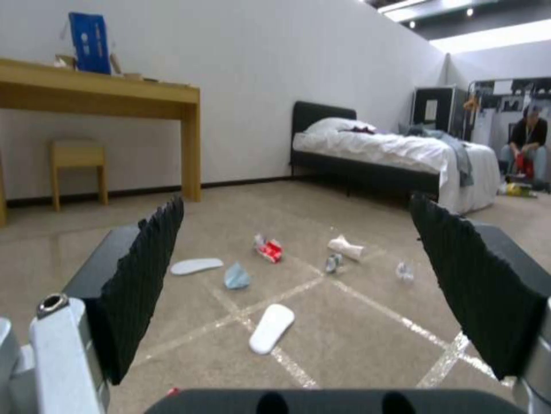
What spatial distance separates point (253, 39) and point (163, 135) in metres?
1.381

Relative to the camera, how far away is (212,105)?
122.07 inches

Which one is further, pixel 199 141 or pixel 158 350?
pixel 199 141

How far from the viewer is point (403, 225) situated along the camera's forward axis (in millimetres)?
2383

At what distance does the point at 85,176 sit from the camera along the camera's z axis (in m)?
2.435

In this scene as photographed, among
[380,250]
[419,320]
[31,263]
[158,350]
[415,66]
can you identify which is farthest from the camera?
[415,66]

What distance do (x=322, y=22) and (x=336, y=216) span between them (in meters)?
2.512

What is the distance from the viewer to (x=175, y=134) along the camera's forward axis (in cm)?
293.0

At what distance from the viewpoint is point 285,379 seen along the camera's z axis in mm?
862

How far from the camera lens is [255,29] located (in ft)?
10.852

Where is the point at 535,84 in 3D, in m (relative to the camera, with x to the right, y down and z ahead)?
(4.265, -1.517, 4.626)

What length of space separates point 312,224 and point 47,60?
227.2 centimetres

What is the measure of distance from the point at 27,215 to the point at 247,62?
2358mm

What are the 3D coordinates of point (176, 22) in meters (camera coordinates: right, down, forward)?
(-0.994, -1.363, 2.738)

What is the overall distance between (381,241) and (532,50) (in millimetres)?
5880

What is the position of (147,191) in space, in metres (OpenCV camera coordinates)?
(-1.310, -0.119, 2.802)

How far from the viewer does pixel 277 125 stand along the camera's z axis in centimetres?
373.6

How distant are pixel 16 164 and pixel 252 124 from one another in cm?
223.6

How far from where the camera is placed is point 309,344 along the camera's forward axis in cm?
101.0

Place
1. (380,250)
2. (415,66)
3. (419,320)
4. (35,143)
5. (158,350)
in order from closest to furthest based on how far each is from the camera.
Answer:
(158,350) → (419,320) → (380,250) → (35,143) → (415,66)

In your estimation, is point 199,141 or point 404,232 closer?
point 404,232

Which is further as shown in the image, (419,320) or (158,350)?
(419,320)

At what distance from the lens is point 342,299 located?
4.235ft
